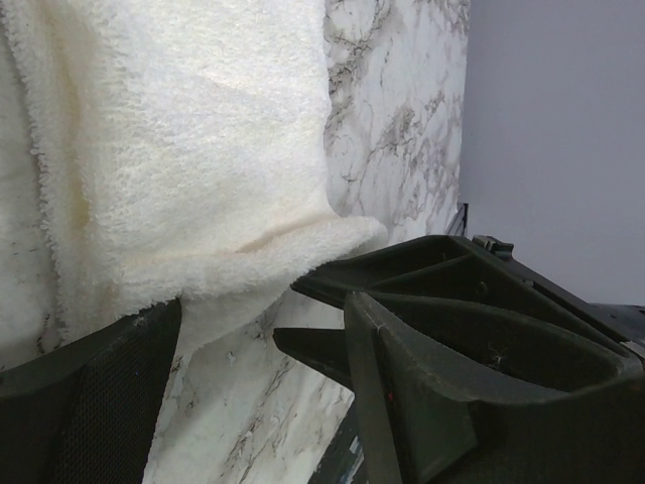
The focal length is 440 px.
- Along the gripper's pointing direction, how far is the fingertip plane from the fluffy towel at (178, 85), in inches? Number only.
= 1.6
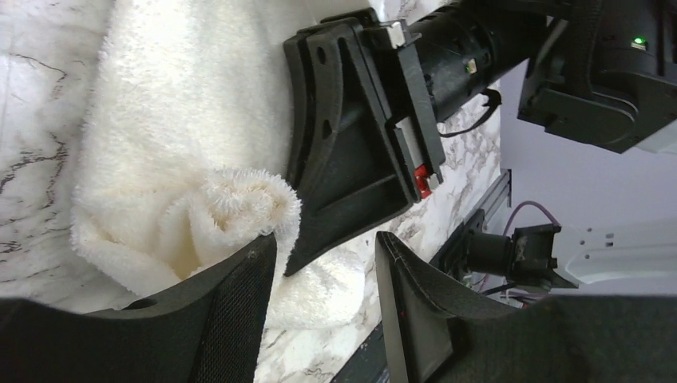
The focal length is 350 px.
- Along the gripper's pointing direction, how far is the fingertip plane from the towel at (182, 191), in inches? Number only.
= 0.6
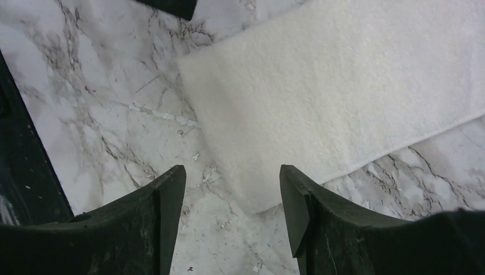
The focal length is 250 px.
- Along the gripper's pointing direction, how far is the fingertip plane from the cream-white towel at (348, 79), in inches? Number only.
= 4.4
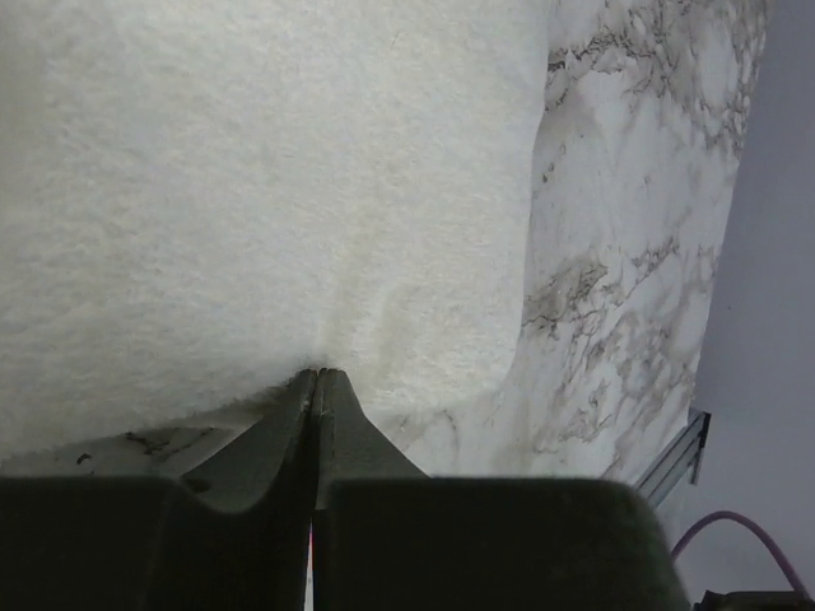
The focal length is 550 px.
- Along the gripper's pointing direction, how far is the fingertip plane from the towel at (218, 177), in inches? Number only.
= 0.5
